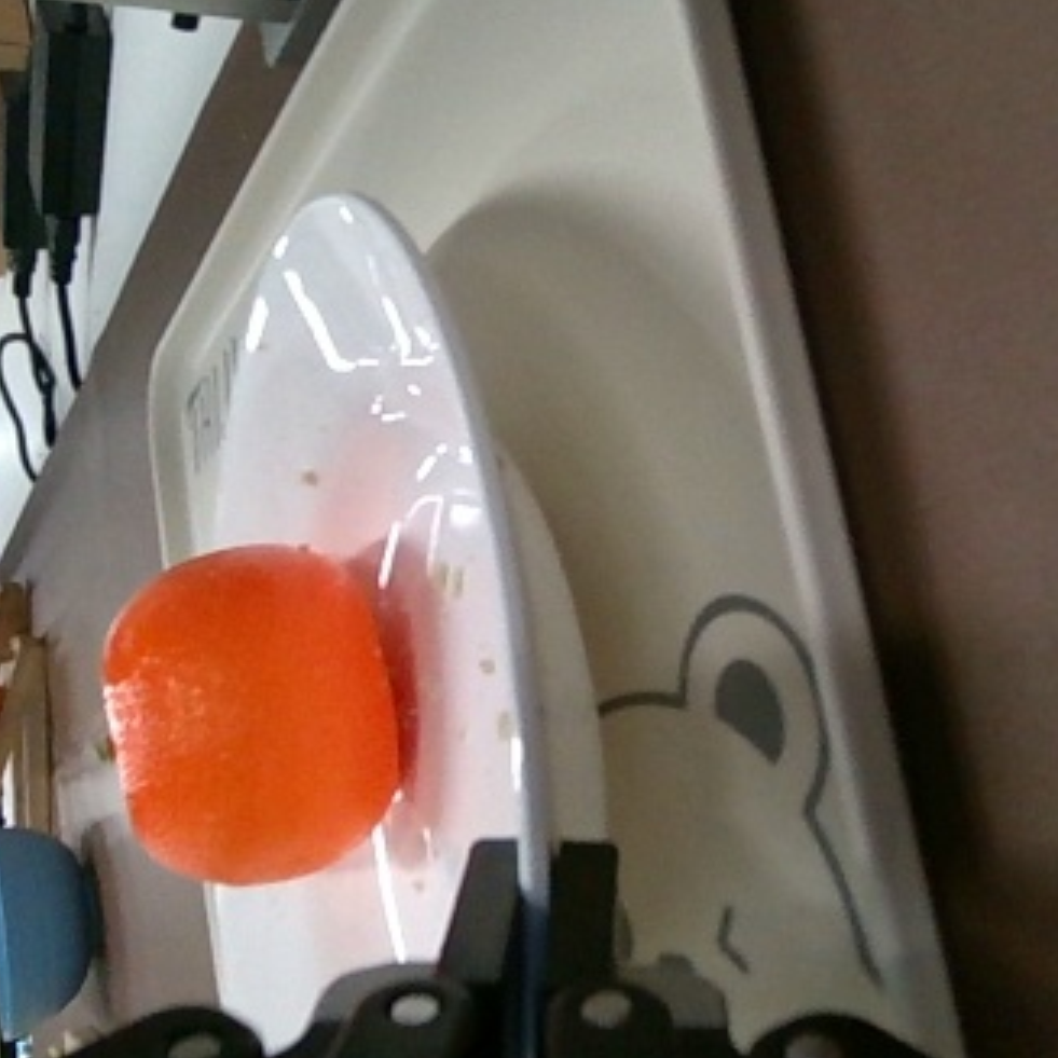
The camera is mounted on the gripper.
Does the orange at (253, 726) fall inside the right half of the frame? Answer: no
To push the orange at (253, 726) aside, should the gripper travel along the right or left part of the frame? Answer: left
